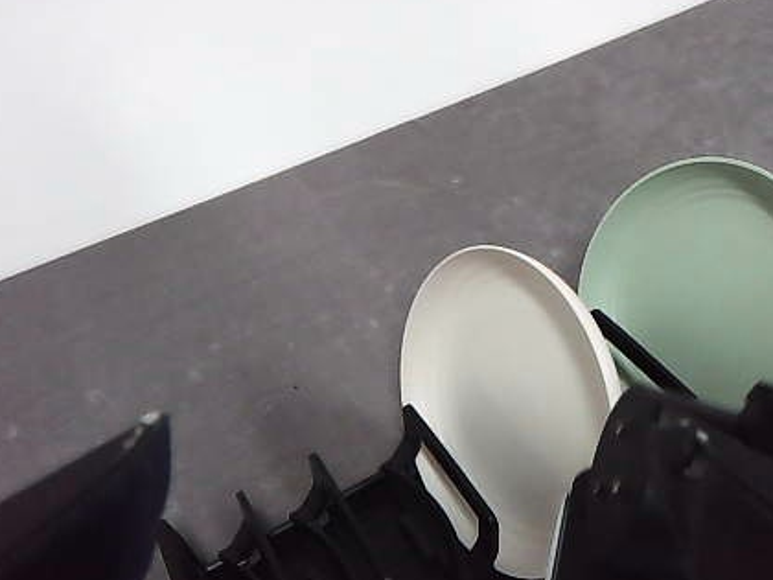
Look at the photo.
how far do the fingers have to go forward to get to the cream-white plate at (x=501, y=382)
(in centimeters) 36.3 centimeters
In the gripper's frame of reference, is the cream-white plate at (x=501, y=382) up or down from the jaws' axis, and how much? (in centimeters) down: 18.4 centimeters
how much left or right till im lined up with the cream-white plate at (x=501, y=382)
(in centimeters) right: 5.7 centimeters
